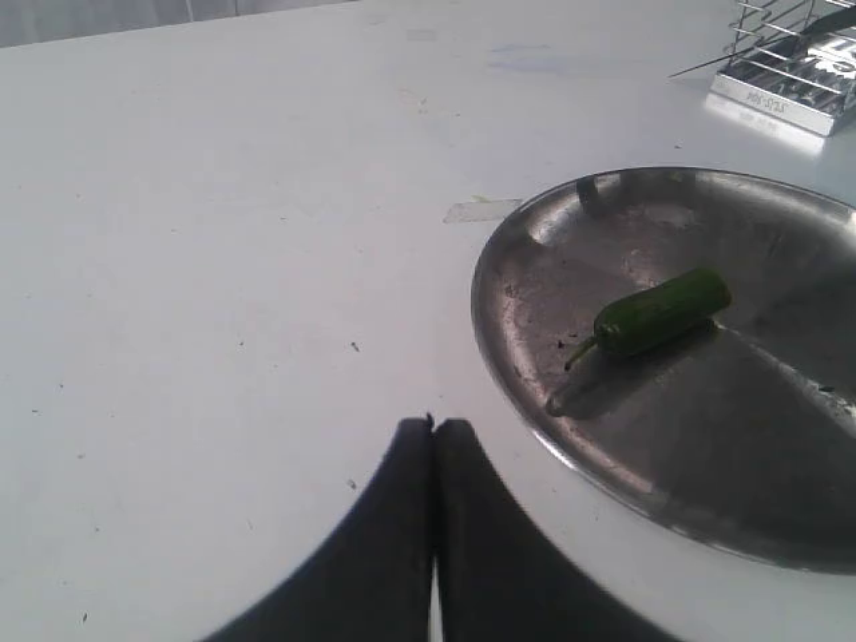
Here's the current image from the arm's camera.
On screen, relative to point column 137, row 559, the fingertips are higher.
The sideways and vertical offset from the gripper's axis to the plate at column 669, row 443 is 9.6 cm right and 7.8 cm down.
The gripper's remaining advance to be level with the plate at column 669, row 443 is 12.6 cm.
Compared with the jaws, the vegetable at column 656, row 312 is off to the right.
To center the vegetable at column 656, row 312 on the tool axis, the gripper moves 10.2 cm right and 4.1 cm down.
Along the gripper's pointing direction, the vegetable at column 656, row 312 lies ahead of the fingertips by 17.5 cm.
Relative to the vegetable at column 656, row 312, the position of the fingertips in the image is lower.
